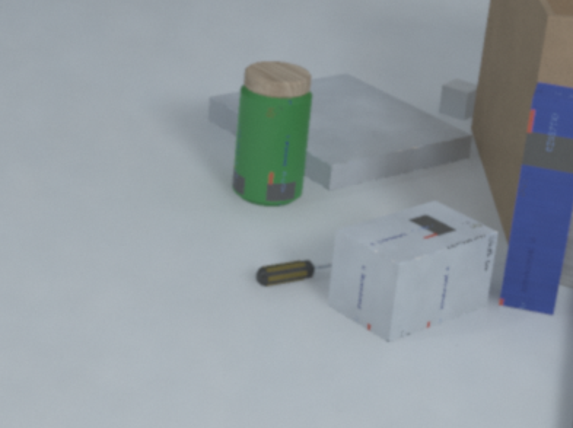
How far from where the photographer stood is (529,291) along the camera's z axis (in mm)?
1252

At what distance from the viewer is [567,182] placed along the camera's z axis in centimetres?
120.8

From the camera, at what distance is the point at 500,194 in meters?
1.43

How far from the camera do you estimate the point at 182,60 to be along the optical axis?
1753mm

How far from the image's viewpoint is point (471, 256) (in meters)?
1.22

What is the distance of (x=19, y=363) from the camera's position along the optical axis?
1.11 meters
